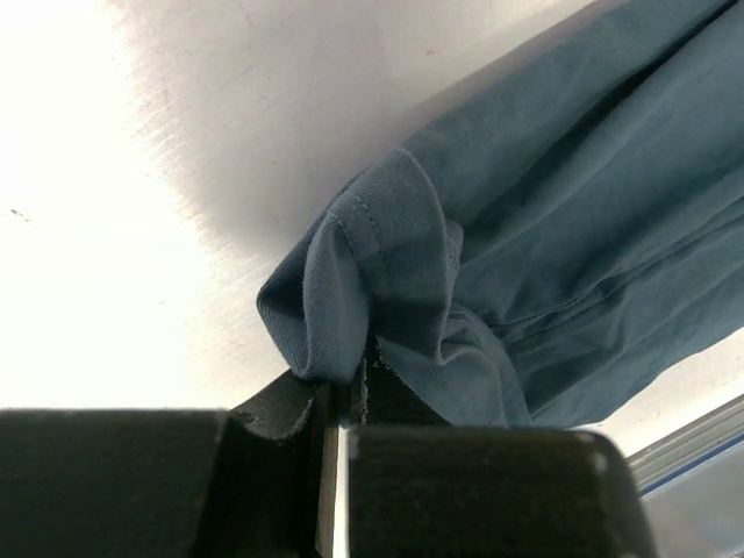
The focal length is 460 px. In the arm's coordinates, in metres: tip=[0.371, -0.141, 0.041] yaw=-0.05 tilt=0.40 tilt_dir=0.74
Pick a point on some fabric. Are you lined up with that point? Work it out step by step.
Fabric: at (538, 252)
Where the gripper would land: (332, 282)
Offset right in the image ~ 0.084 m
Offset up in the image ~ 0.005 m
Image right, in the arm's axes = (cos(yaw), sin(yaw)) = (cos(-0.05), sin(-0.05)) = (0.999, -0.050)
Image up, in the arm's axes = (-sin(yaw), cos(yaw)) = (0.050, 0.999)
Move = offset right * image right + offset up * image up = 0.084 * (0.999, -0.050) + 0.005 * (0.050, 0.999) = (0.084, 0.001) m
New position = tip + move = (0.371, -0.141) + (0.084, 0.001) = (0.455, -0.140) m
Distance to move = sqrt(0.084**2 + 0.001**2) = 0.084 m
Lined up (within 0.02 m)? 0.084 >= 0.02, so no
